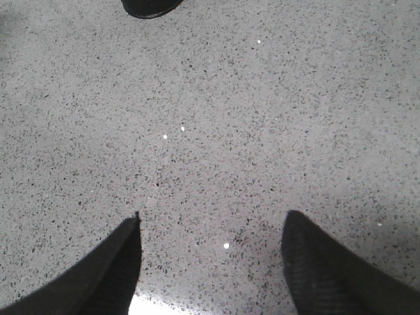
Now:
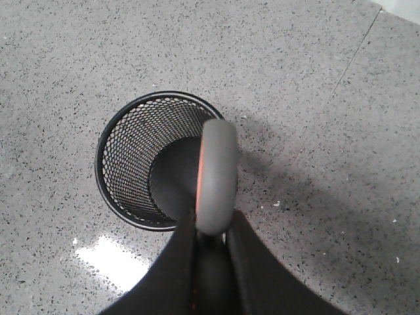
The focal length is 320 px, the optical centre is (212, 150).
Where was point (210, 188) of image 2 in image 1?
out of view
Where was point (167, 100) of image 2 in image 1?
out of view
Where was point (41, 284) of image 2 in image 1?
[63, 90]
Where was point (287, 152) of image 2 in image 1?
out of view
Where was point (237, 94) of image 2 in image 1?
out of view
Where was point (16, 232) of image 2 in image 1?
[36, 71]
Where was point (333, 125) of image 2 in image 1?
out of view
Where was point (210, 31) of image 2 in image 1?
out of view
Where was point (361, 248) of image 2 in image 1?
out of view
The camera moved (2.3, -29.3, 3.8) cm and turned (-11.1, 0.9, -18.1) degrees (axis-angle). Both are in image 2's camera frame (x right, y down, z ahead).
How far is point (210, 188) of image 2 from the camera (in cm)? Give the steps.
Match in image 1: out of view, so can't triangulate
Estimated depth ≈ 9.2 cm
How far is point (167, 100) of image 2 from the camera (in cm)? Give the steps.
Match in image 1: out of view, so can't triangulate
Estimated depth ≈ 22.5 cm
